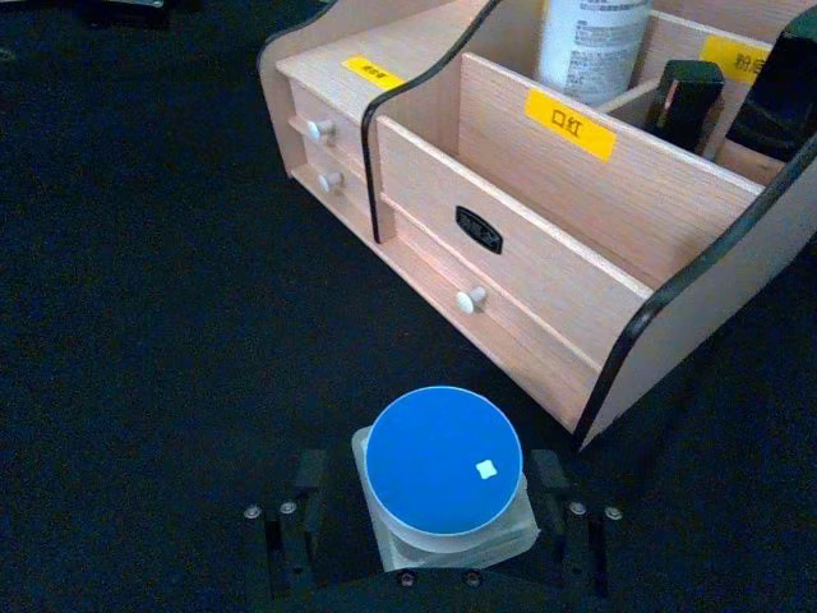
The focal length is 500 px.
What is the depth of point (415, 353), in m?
0.268
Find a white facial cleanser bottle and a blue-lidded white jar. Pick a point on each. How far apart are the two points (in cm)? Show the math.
White facial cleanser bottle: at (589, 46), depth: about 21.8 cm
Blue-lidded white jar: at (446, 460), depth: about 17.0 cm
Gap across the image: about 17.9 cm
Depth gap = 21.8 - 17.0 = 4.8 cm
Straight-line distance = sqrt(gap across the image^2 + depth gap^2) = sqrt(17.9^2 + 4.8^2) = 18.5 cm
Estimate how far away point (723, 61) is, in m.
0.217
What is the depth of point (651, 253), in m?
0.224
